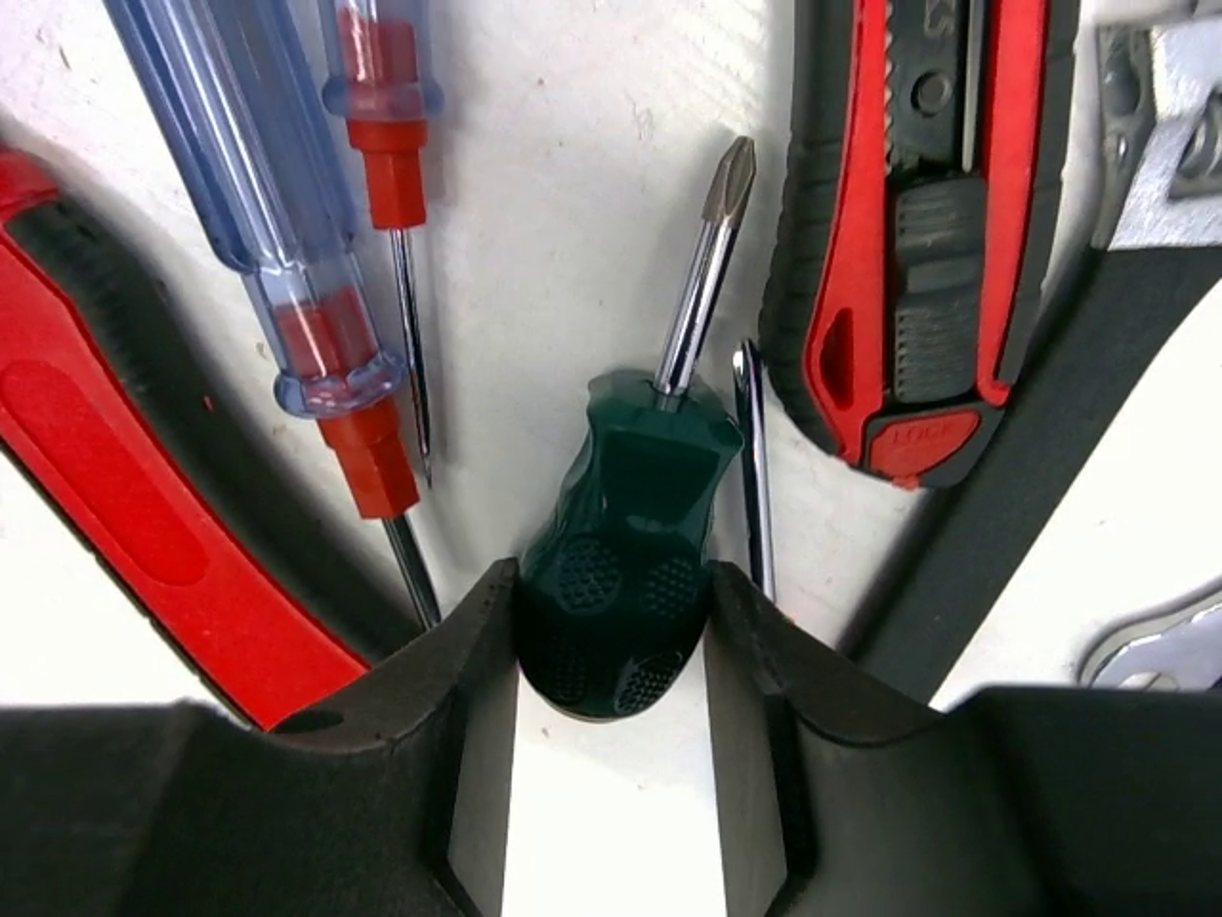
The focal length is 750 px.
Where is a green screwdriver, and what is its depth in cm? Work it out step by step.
Position in the image: (642, 488)
Endpoints: (587, 412), (742, 445)
Size in pixels = √((742 - 587)² + (445 - 412)²) = 158 px
Physical size ≈ 2.6 cm
Depth = focal length × physical size / size in pixels = 750 × 2.6 / 158 = 12.3 cm
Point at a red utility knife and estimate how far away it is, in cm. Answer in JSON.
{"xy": [917, 232], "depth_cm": 10.3}
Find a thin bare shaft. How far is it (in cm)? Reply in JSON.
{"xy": [755, 461], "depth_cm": 13.9}
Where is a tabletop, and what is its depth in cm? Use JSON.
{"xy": [571, 211], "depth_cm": 11.8}
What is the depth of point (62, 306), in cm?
10.8
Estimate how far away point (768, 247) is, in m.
0.121
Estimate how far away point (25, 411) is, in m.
0.117
